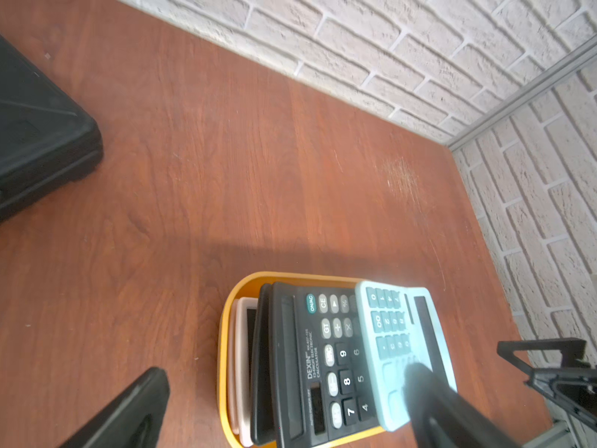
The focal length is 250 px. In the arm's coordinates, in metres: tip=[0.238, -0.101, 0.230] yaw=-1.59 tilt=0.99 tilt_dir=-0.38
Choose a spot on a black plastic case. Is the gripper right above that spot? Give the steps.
Black plastic case: pixel (18, 142)
Spot straight below the gripper: (191, 361)
Error right in the picture ~ -0.181 m
Error up in the picture ~ 0.169 m
Picture right, in the arm's axes = (cos(yaw), sin(yaw)) = (cos(-1.59), sin(-1.59)) = (-0.019, -1.000)
Picture up, in the arm's axes = (-sin(yaw), cos(yaw)) = (1.000, -0.019)
Move = error right * picture right + error up * picture up = -0.181 * (-0.019, -1.000) + 0.169 * (1.000, -0.019) = (0.172, 0.178) m
Target = tip + move = (0.238, -0.101) + (0.172, 0.178) = (0.410, 0.077) m
Length of the move = sqrt(0.172**2 + 0.178**2) = 0.248 m
Lined up (within 0.02 m)? 0.248 >= 0.02, so no
